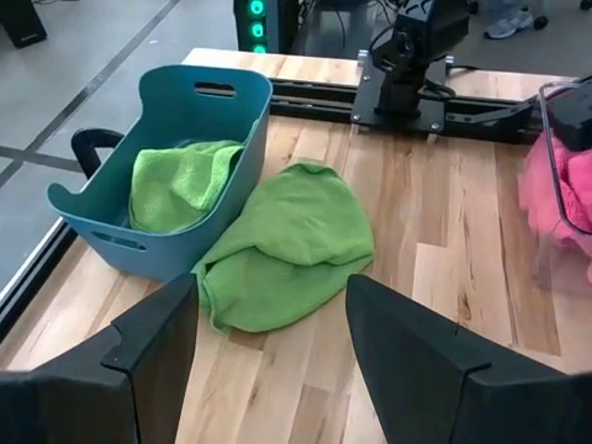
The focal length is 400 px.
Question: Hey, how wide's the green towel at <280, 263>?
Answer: ~13.3cm

